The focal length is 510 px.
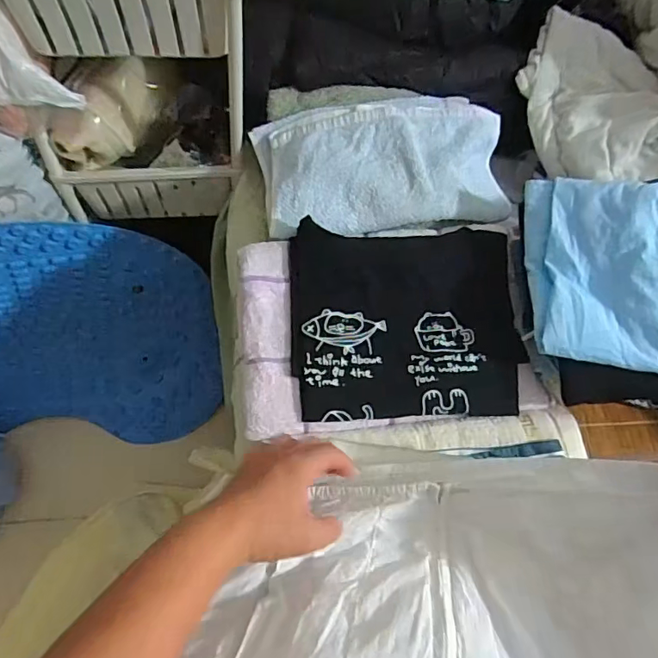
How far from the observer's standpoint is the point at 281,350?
0.56m

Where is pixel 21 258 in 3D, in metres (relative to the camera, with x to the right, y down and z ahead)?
(-0.452, -0.103, 0.749)

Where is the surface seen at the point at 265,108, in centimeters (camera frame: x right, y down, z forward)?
(-8.4, -29.5, 67.9)

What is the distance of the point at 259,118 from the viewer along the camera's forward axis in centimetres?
68.7

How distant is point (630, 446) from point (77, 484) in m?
0.90

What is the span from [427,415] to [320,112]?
0.41m

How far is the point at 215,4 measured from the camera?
0.53 m

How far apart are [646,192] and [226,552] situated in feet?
1.74

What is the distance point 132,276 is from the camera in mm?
831

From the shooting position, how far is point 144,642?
0.880 feet

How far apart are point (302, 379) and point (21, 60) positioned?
17.95 inches

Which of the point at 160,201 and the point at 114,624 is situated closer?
the point at 114,624

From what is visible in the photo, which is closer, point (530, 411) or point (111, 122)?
point (530, 411)

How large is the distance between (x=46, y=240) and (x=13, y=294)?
128 millimetres

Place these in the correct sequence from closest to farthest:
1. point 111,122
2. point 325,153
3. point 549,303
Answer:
point 549,303 → point 325,153 → point 111,122

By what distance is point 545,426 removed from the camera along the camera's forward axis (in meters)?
0.55

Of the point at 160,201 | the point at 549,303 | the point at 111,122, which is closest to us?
the point at 549,303

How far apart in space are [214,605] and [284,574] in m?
0.06

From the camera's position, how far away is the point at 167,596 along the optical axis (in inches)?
11.65

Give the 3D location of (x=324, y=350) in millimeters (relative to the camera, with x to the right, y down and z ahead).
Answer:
(-5, 23, 548)

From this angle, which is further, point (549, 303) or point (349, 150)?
point (349, 150)

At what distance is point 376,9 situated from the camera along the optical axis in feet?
2.01

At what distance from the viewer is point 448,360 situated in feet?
1.80
